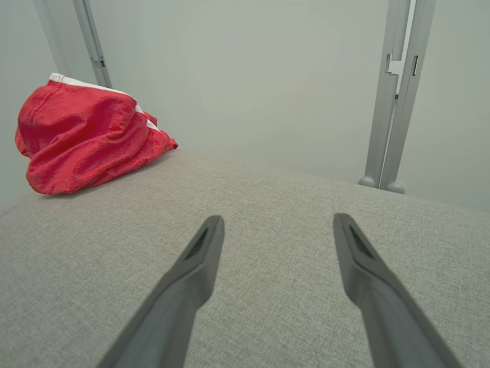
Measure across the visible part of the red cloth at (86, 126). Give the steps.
True size ~ 16.2 cm
Endpoints: (65, 77), (109, 180)
Apparent size = sqrt((109 - 65)**2 + (180 - 77)**2) = 112 px
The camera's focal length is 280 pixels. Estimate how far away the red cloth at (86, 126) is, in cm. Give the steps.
Distance from the camera = focal length * true size / apparent size = 280 * 16.2 / 112 = 40.5 cm
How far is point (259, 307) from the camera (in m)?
0.196
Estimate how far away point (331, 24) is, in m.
0.558
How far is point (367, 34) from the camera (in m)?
0.531
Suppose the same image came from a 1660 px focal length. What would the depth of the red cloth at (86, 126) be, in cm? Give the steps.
Distance from the camera = focal length * true size / apparent size = 1660 * 16.2 / 112 = 240.1 cm
